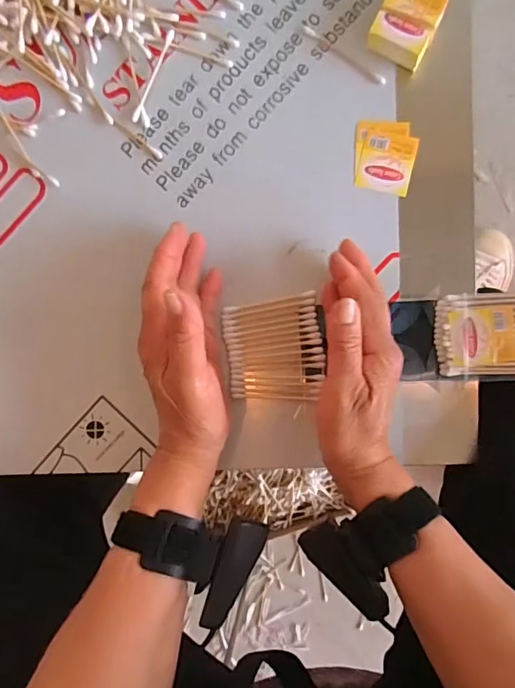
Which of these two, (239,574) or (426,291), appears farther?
(426,291)

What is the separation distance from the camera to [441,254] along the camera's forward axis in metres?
0.372

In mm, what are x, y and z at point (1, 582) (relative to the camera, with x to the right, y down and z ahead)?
(-202, 190, 394)

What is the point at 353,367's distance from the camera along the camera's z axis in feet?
0.968

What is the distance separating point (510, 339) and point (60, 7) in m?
0.403

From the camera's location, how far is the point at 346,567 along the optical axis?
1.035 ft

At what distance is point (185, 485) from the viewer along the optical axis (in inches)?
12.15

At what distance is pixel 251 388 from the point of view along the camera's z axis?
0.378 m

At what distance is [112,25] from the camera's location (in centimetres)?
38.8

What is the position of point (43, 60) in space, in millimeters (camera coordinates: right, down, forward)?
(-159, -210, 399)

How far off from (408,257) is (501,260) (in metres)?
0.470

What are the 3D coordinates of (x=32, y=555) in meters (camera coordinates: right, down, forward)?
(-0.189, 0.179, 0.418)

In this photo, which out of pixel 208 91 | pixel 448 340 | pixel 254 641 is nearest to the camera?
pixel 448 340

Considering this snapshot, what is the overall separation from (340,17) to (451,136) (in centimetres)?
12.2

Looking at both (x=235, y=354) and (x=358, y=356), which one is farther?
(x=235, y=354)

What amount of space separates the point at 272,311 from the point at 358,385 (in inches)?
4.39

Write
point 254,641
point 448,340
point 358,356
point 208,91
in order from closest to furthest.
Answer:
point 358,356, point 448,340, point 208,91, point 254,641

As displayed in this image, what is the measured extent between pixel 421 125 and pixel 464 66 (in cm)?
5.3

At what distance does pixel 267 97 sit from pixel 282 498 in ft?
1.828

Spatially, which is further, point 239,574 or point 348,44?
point 348,44

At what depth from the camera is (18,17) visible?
0.388 m

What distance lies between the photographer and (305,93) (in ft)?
1.264

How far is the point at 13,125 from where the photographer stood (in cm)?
39.9
